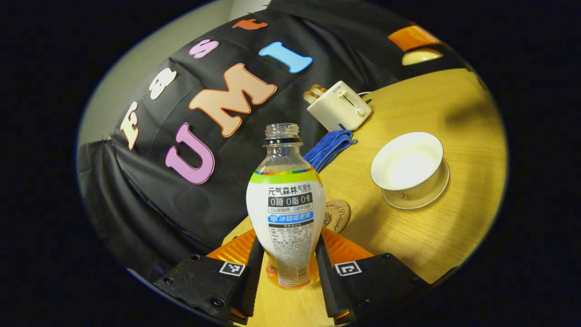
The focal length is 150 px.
When the point at (246, 237) and the point at (354, 201) are compared by distance to the camera, the closer is the point at (246, 237).
The range from the camera to the point at (253, 218) is 3.5 inches.
Between the point at (382, 89) and the point at (359, 251), the nearer to the camera turns out to be the point at (359, 251).
In camera coordinates, the point at (350, 107) has a depth of 14.0 inches.
The real-world distance between the point at (253, 218) and the point at (193, 243) is approximately 28.7 inches.
The distance from the camera to the point at (193, 243) is 19.6 inches.
In the real scene, the point at (246, 237) and the point at (354, 201) are separated by 6.5 inches, point to point.
